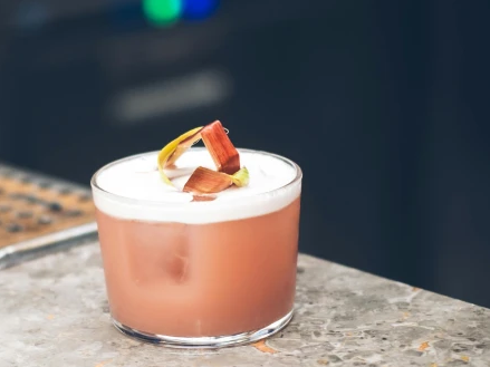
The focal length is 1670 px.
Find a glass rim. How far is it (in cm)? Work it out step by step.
Pixel: (167, 203)
Endpoints: (92, 185), (301, 172)
Apparent size = sqrt((301 - 92)^2 + (185 - 172)^2) = 209 px
Physical size ≈ 9.0 cm
Depth = focal length * physical size / apparent size = 1670 * 9.0 / 209 = 71.9 cm
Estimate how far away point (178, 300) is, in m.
0.694
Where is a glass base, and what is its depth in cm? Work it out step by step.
Pixel: (205, 341)
Endpoints: (118, 330), (290, 319)
Apparent size = sqrt((290 - 118)^2 + (330 - 319)^2) = 172 px
Physical size ≈ 7.2 cm
Depth = focal length * physical size / apparent size = 1670 * 7.2 / 172 = 69.9 cm
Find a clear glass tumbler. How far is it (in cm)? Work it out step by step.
Pixel: (199, 254)
Endpoints: (101, 245), (295, 263)
Apparent size = sqrt((295 - 101)^2 + (263 - 245)^2) = 195 px
Physical size ≈ 8.1 cm
Depth = focal length * physical size / apparent size = 1670 * 8.1 / 195 = 69.4 cm
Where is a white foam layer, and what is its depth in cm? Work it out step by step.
Pixel: (179, 206)
Endpoints: (94, 191), (299, 186)
Apparent size = sqrt((299 - 94)^2 + (191 - 186)^2) = 205 px
Physical size ≈ 8.6 cm
Depth = focal length * physical size / apparent size = 1670 * 8.6 / 205 = 70.1 cm
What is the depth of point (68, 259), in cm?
81.3
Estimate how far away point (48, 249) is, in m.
0.823
